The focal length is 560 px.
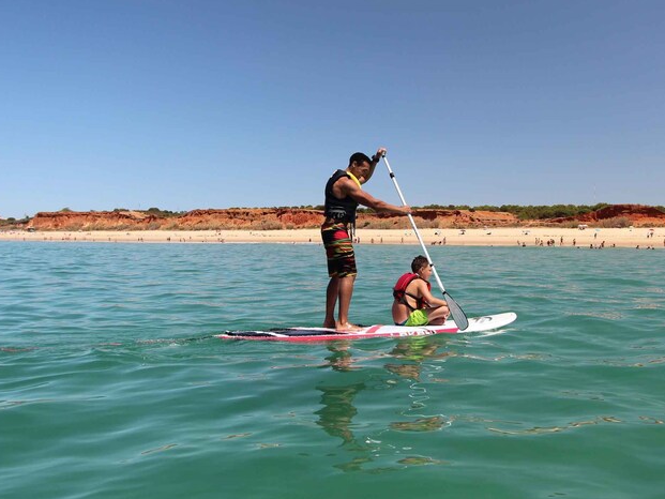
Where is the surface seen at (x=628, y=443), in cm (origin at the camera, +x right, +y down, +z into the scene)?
(217, 143, 404)

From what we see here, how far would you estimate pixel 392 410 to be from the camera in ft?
16.4

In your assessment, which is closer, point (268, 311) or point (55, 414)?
point (55, 414)

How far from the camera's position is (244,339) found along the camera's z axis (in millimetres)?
8382

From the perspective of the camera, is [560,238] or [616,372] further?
[560,238]

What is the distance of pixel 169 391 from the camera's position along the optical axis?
5.91 metres

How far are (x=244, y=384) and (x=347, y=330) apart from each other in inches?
105

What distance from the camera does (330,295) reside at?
869cm

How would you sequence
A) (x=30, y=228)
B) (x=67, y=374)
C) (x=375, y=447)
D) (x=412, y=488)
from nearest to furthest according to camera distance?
1. (x=412, y=488)
2. (x=375, y=447)
3. (x=67, y=374)
4. (x=30, y=228)

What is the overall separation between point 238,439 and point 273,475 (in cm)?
76

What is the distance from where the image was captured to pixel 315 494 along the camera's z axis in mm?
3468

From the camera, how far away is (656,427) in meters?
4.34

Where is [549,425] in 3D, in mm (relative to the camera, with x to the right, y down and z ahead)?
(1756, 1421, 4482)

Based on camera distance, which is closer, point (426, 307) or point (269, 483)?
point (269, 483)

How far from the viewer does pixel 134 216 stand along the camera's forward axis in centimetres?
7773

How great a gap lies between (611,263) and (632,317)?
12.2 metres

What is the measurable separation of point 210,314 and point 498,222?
51419mm

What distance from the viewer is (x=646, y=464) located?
12.2 ft

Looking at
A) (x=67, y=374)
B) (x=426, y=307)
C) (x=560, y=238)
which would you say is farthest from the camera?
(x=560, y=238)

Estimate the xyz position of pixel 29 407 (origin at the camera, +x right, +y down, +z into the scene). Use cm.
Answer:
(-274, 143, 538)

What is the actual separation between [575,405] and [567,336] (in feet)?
11.2

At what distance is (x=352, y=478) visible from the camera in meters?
3.64

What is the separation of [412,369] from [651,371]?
2.64 m
